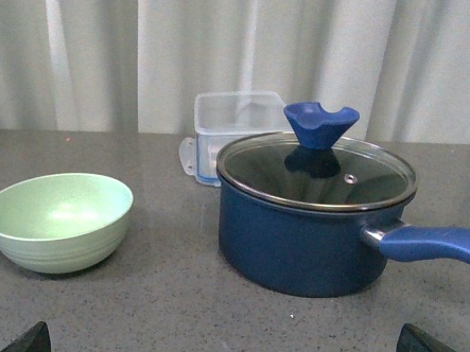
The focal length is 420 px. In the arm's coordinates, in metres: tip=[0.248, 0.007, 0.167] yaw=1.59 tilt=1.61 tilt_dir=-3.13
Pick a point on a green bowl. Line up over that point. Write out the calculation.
Green bowl: at (58, 221)
Going straight down, the gripper lands: below the image
Gap right in the image ≈ -0.134 m
Gap up in the image ≈ 0.309 m
Image right, in the arm's axes = (cos(yaw), sin(yaw)) = (cos(1.59), sin(1.59)) = (-0.019, 1.000)
Image up, in the arm's axes = (-sin(yaw), cos(yaw)) = (-1.000, -0.019)
Move = gap right × image right + gap up × image up = -0.134 × (-0.019, 1.000) + 0.309 × (-1.000, -0.019) = (-0.306, -0.140) m
Goal = tip + move = (0.248, 0.007) + (-0.306, -0.140) = (-0.058, -0.133) m
Distance to move = √((-0.306)² + (-0.140)²) = 0.337 m
Lined up already (within 0.02 m)? 0.337 ≥ 0.02, so no
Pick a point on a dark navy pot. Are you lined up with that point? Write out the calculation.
Dark navy pot: at (312, 214)
Going straight down, the gripper lands: below the image
Gap right in the image ≈ 0.084 m
Gap up in the image ≈ 0.193 m
Image right, in the arm's axes = (cos(yaw), sin(yaw)) = (cos(1.59), sin(1.59)) = (-0.019, 1.000)
Image up, in the arm's axes = (-sin(yaw), cos(yaw)) = (-1.000, -0.019)
Move = gap right × image right + gap up × image up = 0.084 × (-0.019, 1.000) + 0.193 × (-1.000, -0.019) = (-0.195, 0.080) m
Goal = tip + move = (0.248, 0.007) + (-0.195, 0.080) = (0.053, 0.087) m
Distance to move = √((-0.195)² + 0.080²) = 0.211 m
Lined up (within 0.02 m)? 0.211 ≥ 0.02, so no
